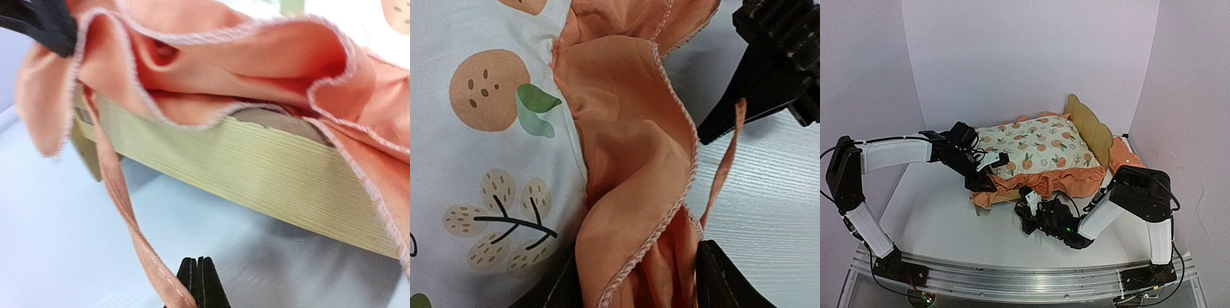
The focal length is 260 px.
- Please estimate how far the orange ruffle near (629, 132) lies ahead of the gripper tips along its pointing axis. I need it in cm.
- Estimated 3.2 cm.
- Using the camera on the wrist, should the hand be nudged up or down to point right at the orange ruffle near (629, 132)?
- Needs to go up.
